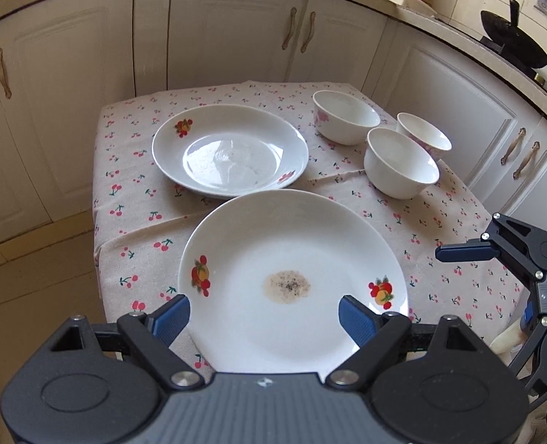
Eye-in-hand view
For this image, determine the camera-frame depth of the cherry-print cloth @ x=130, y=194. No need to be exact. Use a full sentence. Along the camera's viewing axis, the cherry-print cloth @ x=130, y=194 is 10 in out.
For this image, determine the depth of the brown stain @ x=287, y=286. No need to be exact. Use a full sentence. Along the camera's viewing axis, the brown stain @ x=287, y=286 is 8 in out.
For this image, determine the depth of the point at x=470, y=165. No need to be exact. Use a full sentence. Along the camera's viewing axis, the point at x=470, y=165 is 27 in out.
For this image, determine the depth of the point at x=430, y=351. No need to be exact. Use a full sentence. Along the camera's viewing axis, the point at x=430, y=351 is 3 in out.
